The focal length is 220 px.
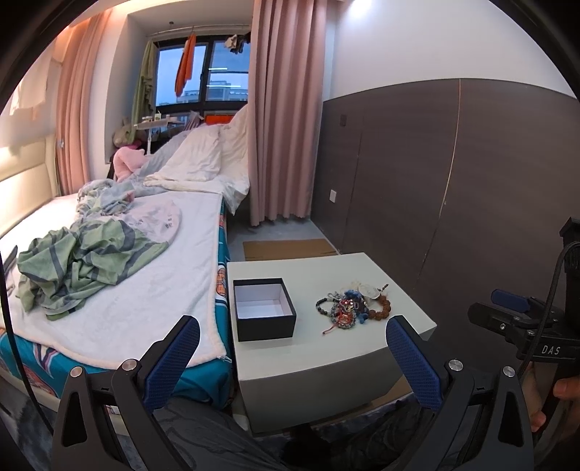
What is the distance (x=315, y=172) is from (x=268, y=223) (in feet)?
2.20

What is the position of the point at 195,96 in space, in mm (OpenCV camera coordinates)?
(-1240, -1994, 2160)

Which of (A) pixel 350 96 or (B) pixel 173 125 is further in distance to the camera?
(B) pixel 173 125

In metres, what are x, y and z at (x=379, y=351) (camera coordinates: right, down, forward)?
(0.169, 0.194, 0.377)

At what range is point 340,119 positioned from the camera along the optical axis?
148.9cm

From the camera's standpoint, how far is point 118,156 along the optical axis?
1352 mm

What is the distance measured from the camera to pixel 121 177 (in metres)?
1.40

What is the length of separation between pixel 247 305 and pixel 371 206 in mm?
1043

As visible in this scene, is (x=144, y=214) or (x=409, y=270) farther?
(x=409, y=270)

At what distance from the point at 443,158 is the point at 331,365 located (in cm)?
87.6

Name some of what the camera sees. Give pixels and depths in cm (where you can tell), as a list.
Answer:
- green striped garment (80, 268)
- white bedside table (326, 359): 35.7 cm

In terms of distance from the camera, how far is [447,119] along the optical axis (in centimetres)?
62.6

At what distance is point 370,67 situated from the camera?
1.06 m

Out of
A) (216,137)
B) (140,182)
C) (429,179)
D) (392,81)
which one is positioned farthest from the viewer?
(216,137)

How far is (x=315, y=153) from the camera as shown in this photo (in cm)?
189.9

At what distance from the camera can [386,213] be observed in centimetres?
112.2

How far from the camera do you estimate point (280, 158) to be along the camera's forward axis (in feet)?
5.86

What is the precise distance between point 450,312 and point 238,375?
2.718 feet
